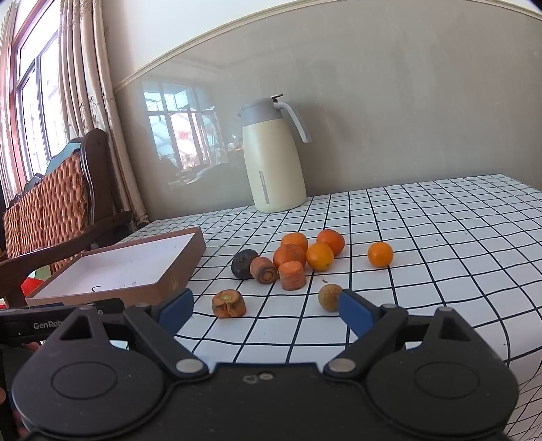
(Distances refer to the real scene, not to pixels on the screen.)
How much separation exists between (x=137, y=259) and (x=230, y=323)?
1.107 feet

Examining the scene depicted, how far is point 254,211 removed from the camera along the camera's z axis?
668 mm

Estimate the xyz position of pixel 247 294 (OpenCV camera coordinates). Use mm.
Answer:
(-28, 89, 302)

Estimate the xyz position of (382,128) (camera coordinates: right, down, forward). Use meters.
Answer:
(0.287, -0.239, 0.599)

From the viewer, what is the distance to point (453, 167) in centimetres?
56.6

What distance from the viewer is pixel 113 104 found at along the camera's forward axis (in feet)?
2.505

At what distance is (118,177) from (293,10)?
2.652 feet

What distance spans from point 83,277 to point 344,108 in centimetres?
75.5

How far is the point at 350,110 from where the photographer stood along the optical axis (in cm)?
60.9

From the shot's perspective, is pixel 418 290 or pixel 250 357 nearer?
pixel 250 357

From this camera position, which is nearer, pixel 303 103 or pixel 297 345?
pixel 297 345

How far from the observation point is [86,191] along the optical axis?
28.67 inches

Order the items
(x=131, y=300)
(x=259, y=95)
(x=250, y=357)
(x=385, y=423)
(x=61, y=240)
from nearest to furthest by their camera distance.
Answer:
(x=385, y=423)
(x=250, y=357)
(x=131, y=300)
(x=259, y=95)
(x=61, y=240)

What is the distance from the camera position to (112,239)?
0.765m

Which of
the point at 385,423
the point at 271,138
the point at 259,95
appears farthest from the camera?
the point at 259,95

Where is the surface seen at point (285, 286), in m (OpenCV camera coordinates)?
(0.017, 0.076, 0.293)

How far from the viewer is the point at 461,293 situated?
196 millimetres

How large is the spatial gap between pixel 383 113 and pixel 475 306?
0.553 m

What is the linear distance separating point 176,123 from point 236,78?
24.8 cm

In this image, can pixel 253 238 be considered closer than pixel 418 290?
No

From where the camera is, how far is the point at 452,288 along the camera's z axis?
208 millimetres

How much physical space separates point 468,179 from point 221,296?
0.653 meters

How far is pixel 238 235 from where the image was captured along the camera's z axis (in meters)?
0.518
